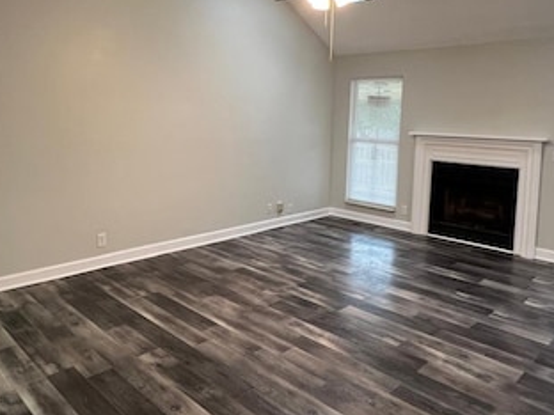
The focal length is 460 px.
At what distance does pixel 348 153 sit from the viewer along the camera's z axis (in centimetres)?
657

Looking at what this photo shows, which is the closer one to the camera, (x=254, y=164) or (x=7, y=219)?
(x=7, y=219)

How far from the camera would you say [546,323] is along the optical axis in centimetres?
366

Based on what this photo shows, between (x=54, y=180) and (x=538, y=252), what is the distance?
4934 mm

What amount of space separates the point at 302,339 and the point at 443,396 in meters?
0.89

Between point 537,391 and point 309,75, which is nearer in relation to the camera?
point 537,391

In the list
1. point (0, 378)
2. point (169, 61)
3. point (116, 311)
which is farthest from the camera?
point (169, 61)

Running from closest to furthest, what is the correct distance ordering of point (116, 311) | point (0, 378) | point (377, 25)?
1. point (0, 378)
2. point (116, 311)
3. point (377, 25)

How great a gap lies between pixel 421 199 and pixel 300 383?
3781 mm

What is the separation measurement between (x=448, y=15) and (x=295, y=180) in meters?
2.68

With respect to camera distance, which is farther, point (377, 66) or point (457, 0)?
point (377, 66)

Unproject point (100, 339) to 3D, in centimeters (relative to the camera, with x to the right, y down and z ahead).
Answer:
(-116, 83, 305)

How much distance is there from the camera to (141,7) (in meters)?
4.08

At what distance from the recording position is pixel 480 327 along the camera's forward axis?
352 cm

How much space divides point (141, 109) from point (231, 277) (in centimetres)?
181

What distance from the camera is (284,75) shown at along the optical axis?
5.71m

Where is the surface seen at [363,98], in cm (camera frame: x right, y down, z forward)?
(118, -157, 642)

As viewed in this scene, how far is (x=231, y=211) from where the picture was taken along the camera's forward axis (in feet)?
17.8

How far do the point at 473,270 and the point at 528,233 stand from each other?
1008 mm

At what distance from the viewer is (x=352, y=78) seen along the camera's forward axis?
636 centimetres

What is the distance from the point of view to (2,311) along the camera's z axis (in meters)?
3.35

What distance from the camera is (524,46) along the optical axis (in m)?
4.98

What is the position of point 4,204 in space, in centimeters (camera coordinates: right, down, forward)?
(-219, -4, 356)
